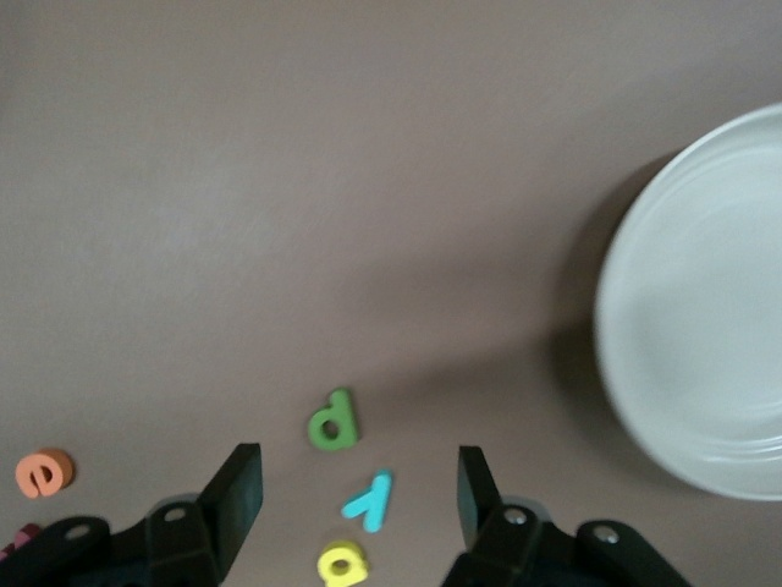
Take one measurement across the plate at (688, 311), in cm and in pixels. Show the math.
Actual size ≈ 16.6 cm
Edges: (688, 148), (688, 481)
Apparent size = 481 − 148 = 333 px
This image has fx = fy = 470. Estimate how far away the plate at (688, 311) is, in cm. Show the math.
Depth = focal length × actual size ÷ apparent size = 470 × 16.6 ÷ 333 = 23.4 cm
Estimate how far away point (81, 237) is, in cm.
25.0
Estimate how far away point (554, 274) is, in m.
0.253
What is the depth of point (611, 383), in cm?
23.0
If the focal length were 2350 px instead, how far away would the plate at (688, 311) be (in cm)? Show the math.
Depth = focal length × actual size ÷ apparent size = 2350 × 16.6 ÷ 333 = 117.1 cm
